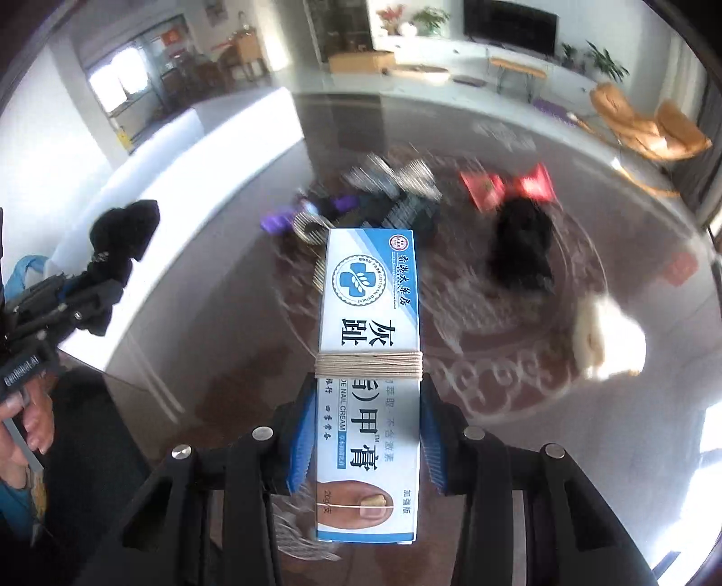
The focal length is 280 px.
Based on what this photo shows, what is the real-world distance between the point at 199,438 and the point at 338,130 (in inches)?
18.69

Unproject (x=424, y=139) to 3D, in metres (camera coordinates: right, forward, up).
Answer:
(0.088, 0.355, 0.258)

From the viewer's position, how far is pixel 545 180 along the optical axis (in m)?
0.253

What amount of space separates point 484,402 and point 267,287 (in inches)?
8.53

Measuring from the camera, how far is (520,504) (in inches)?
5.58

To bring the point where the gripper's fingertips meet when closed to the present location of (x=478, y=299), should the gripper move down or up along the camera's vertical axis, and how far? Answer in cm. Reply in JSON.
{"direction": "up", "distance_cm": 4.6}

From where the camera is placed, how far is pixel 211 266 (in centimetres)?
28.5

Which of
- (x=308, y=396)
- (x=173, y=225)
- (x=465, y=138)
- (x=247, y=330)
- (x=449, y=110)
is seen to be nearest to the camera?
(x=308, y=396)

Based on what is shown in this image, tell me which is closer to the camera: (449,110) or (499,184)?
(499,184)

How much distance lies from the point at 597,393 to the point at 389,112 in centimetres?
53.1

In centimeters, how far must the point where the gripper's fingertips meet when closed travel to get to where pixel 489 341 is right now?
12.4

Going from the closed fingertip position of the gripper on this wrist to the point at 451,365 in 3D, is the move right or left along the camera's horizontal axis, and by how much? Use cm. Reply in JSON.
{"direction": "right", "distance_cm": 6.4}

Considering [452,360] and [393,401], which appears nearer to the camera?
[393,401]

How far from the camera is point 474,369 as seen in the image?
197 millimetres

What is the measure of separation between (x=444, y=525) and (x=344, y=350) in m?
0.155

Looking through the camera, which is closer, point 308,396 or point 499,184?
point 308,396

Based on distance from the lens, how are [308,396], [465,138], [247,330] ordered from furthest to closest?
[465,138], [247,330], [308,396]

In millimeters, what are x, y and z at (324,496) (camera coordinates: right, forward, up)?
(-16, 87, -70)

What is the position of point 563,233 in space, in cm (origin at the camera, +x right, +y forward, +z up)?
(22.2, 24.6, 8.6)

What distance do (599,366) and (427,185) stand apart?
0.219 metres

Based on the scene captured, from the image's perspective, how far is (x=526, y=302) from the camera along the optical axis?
8.49 inches

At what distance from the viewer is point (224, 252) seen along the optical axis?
29.2cm

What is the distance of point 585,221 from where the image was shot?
0.251 metres

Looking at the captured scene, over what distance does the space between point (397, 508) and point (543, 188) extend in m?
0.339

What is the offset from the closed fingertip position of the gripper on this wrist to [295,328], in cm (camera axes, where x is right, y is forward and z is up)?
(-6.1, 10.3, 2.0)

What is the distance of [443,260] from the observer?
24.6cm

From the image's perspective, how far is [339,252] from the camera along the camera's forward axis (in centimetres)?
11.7
